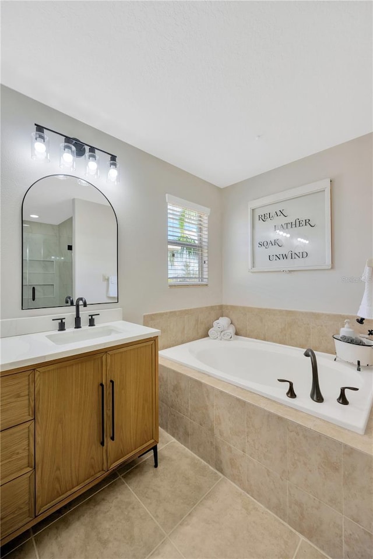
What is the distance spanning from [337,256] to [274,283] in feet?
2.17

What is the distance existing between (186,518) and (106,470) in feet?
1.63

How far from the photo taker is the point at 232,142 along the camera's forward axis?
2055 millimetres

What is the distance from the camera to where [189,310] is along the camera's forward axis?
2.61 m

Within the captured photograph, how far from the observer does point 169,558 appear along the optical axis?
40.8 inches

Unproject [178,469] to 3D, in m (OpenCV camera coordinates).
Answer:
(-0.05, 1.29, 1.54)

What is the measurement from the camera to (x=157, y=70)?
4.45 ft

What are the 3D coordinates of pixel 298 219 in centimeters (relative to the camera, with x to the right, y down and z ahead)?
(116, -62, 235)

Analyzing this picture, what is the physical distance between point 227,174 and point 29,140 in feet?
6.37

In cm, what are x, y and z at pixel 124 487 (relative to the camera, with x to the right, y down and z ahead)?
(-38, 128, 140)

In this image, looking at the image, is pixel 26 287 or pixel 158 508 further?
pixel 26 287

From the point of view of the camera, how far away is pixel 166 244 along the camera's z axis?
240 cm

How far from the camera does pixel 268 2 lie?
3.39 ft

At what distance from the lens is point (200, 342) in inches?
101

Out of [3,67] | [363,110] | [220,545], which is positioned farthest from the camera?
[363,110]

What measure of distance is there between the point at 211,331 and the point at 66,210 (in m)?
1.96

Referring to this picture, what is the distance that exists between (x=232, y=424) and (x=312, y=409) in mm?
489

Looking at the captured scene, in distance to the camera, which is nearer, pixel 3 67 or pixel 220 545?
pixel 220 545

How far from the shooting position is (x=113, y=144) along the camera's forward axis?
1.97 meters

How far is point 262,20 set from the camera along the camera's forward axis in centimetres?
110

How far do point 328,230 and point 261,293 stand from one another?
0.93 metres

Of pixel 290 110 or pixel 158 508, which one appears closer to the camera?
pixel 158 508

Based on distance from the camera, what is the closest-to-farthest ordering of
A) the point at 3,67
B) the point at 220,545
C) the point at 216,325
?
the point at 220,545, the point at 3,67, the point at 216,325
